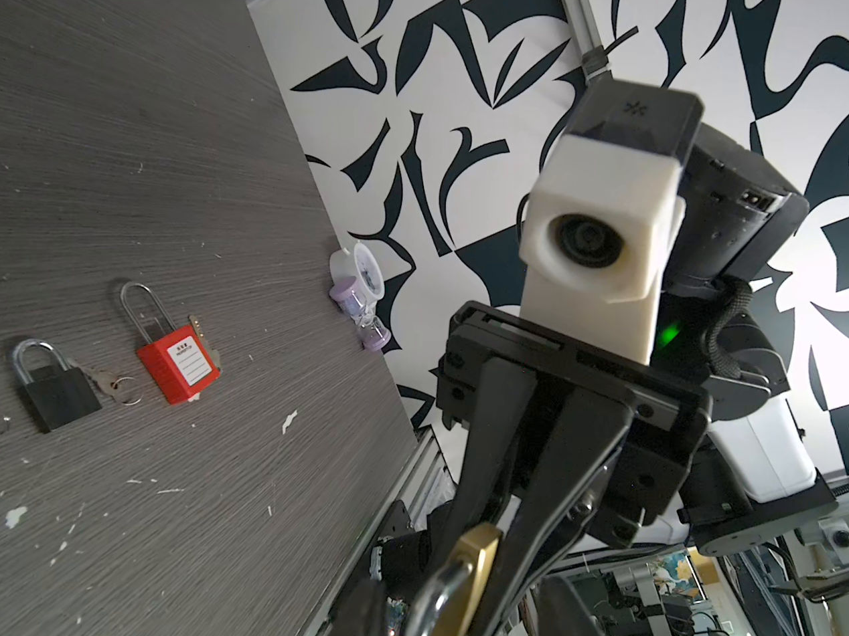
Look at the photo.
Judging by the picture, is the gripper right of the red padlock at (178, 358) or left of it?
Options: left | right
right
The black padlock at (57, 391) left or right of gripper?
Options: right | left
left
